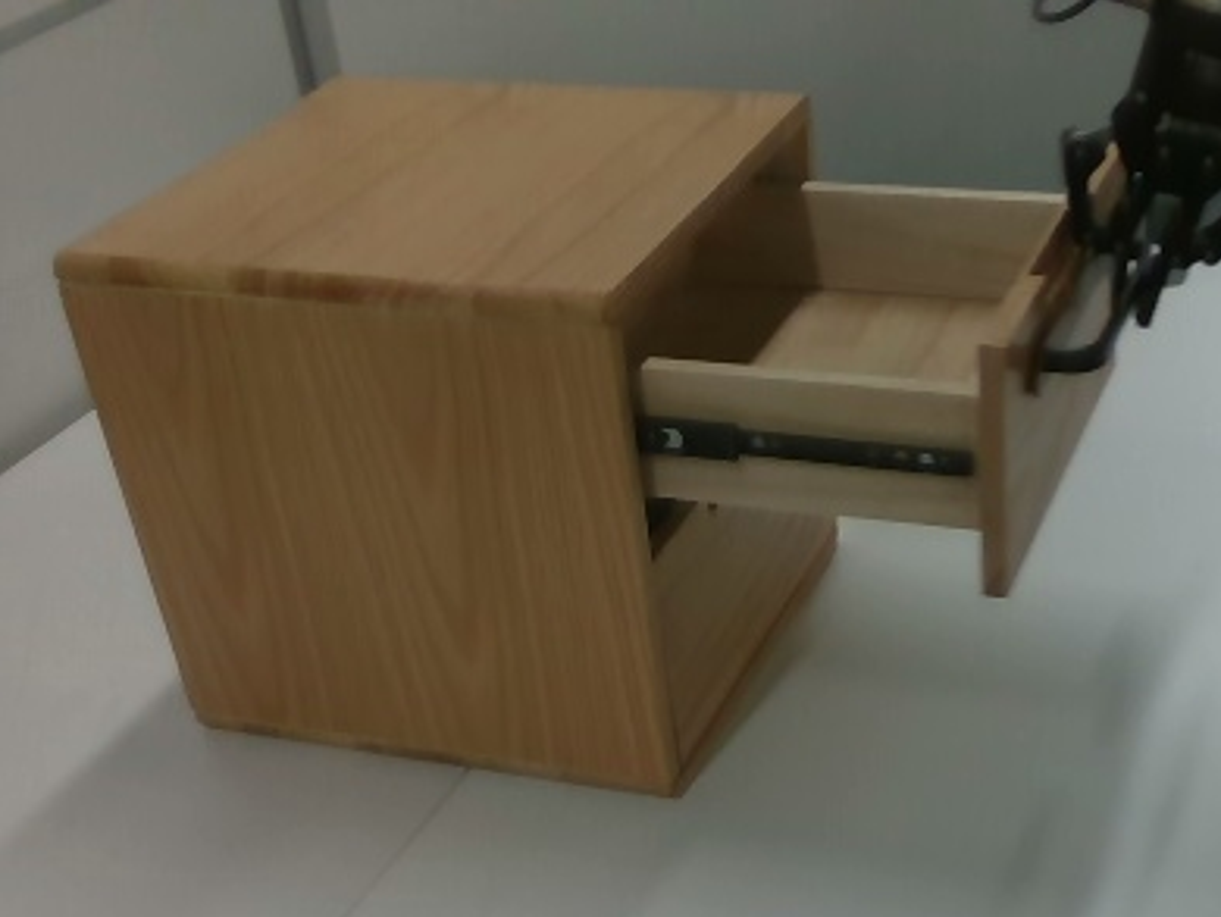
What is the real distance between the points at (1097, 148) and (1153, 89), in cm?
4.9
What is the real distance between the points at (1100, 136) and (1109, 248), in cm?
6.4
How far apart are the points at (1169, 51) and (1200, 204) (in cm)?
8.9
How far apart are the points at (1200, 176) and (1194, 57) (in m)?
0.070
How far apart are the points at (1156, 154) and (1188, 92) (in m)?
0.042
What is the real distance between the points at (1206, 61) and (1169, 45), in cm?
2.3
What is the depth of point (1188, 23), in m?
1.002
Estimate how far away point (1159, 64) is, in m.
1.018
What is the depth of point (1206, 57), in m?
1.003
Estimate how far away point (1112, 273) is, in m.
1.099
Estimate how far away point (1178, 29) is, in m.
1.004
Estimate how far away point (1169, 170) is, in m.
1.061
